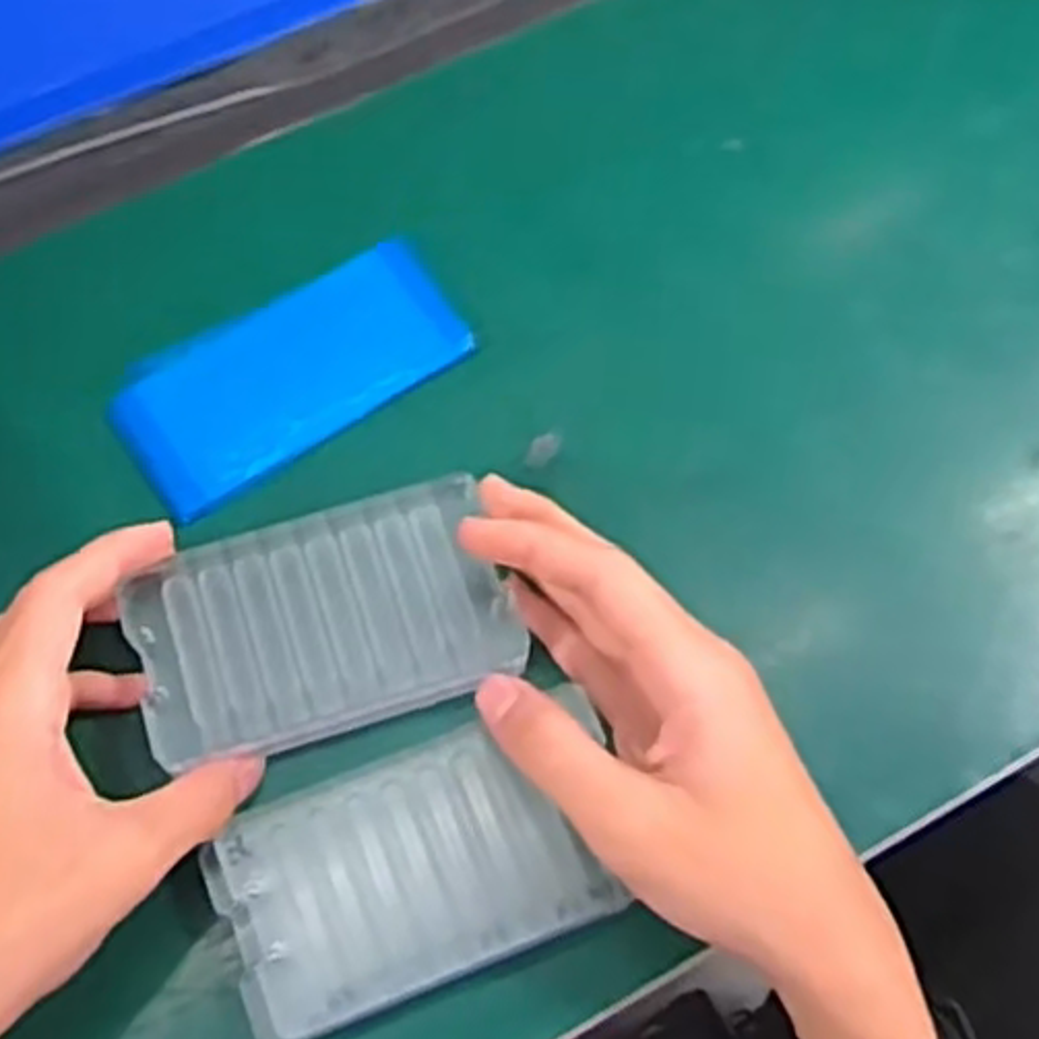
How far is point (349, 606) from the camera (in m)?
0.417
